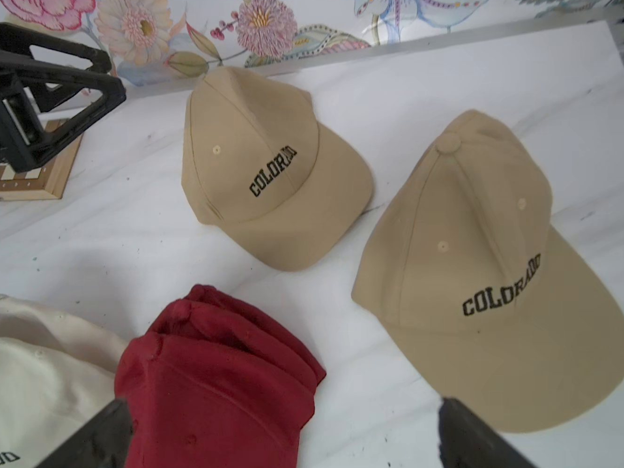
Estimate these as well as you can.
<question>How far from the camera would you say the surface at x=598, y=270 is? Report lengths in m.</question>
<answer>The surface at x=598, y=270 sits about 0.309 metres away.</answer>
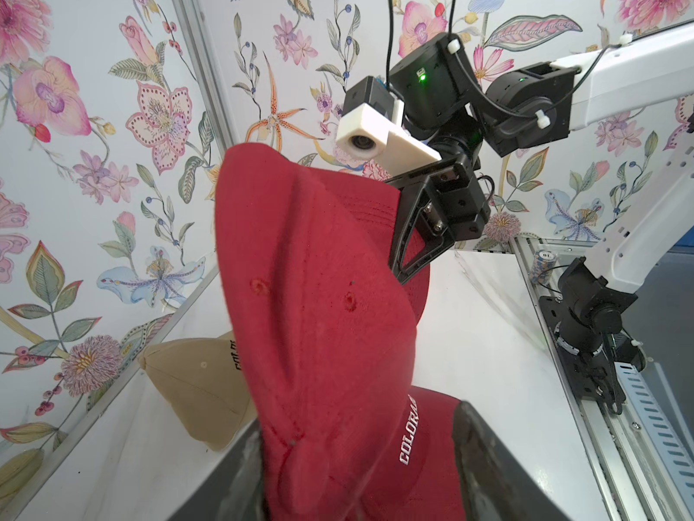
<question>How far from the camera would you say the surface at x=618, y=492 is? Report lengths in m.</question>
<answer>The surface at x=618, y=492 sits about 0.332 metres away.</answer>
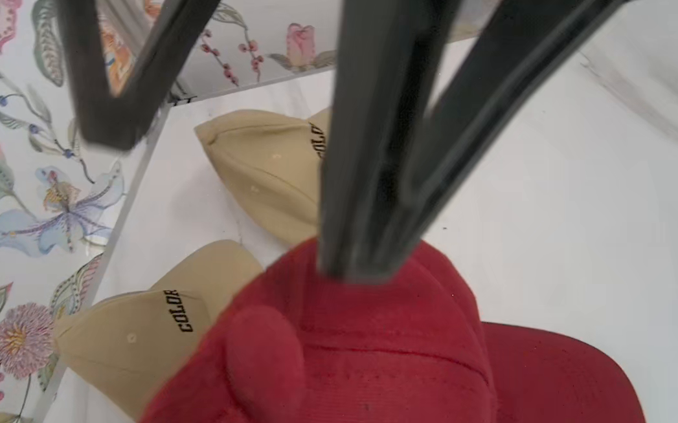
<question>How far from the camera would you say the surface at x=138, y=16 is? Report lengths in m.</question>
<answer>The surface at x=138, y=16 sits about 0.699 metres away.</answer>
